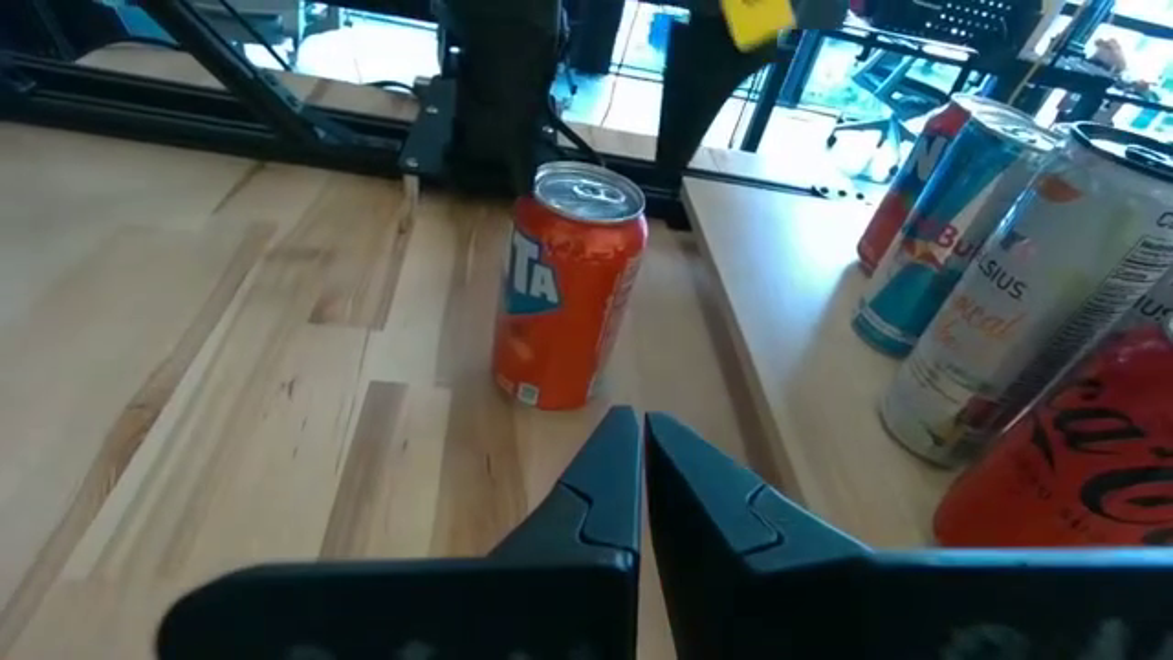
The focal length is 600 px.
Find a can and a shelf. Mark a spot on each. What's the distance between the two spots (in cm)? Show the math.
Can: pixel (570, 285), depth ≈ 26.9 cm
Shelf: pixel (789, 330), depth ≈ 35.9 cm
Gap across the image ≈ 13.0 cm
Depth gap = 35.9 − 26.9 = 9.0 cm
Straight-line distance = √(gap across the image² + depth gap²) = √(13.0² + 9.0²) = 15.8 cm
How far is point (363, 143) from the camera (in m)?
0.464
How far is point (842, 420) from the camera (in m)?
0.307
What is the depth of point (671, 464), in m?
0.081
